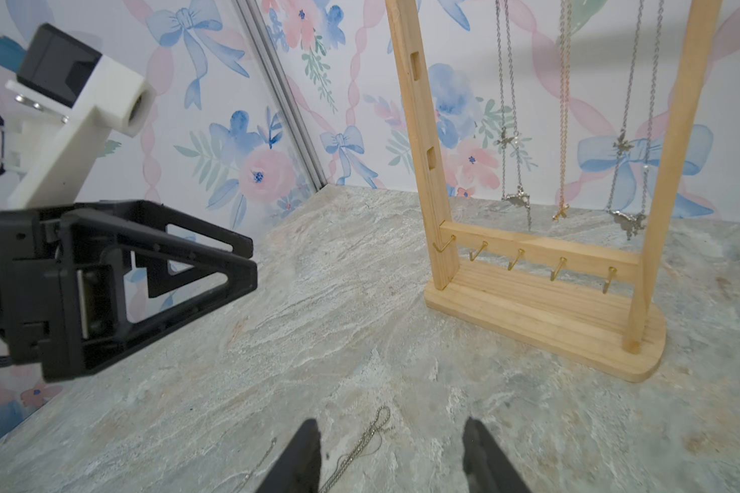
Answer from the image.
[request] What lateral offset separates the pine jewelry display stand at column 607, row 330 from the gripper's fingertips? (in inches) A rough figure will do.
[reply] right by 8 in
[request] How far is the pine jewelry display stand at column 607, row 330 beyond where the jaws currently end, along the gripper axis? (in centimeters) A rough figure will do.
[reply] 20 cm
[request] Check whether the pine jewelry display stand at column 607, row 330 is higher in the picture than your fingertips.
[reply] yes
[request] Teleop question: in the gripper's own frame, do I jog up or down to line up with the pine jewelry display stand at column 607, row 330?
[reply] down
